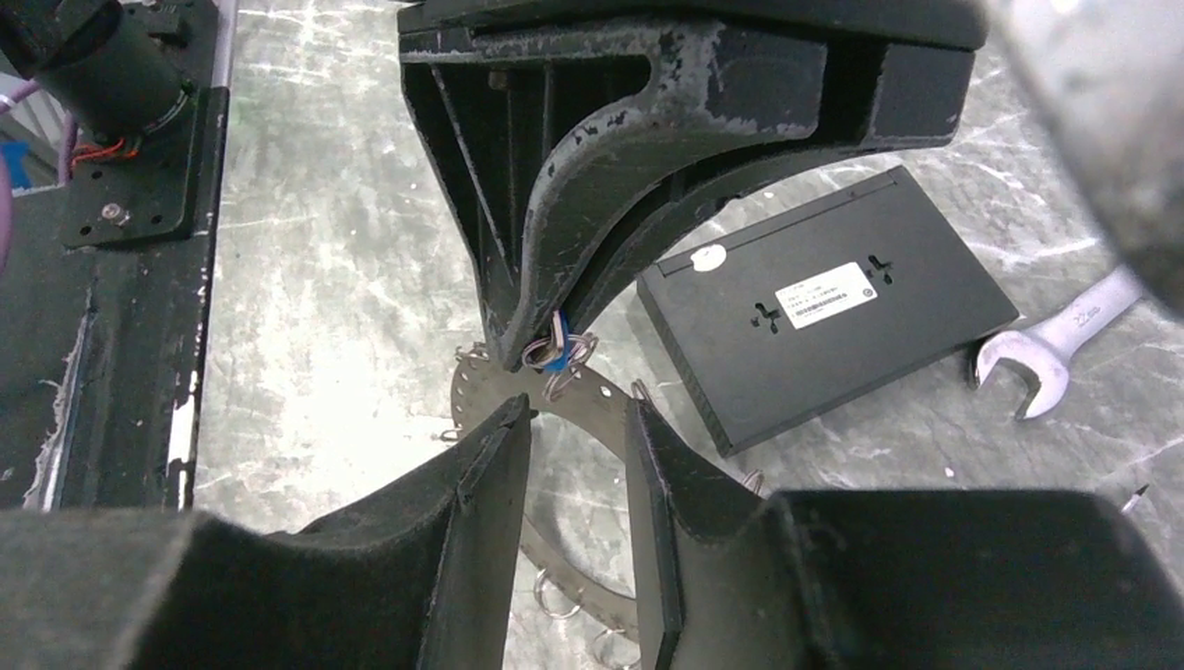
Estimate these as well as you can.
Query: To tow the silver spanner toward the nearer side edge of the picture, do you pull it left?
Result: no
Query: Relative to the silver spanner, is steering to the left a move toward or away from it?
Result: away from
Query: If the camera turned toward the black box @ 824,299 and badly overshot, from which edge of the view would the black box @ 824,299 leave, left or right?
Result: left
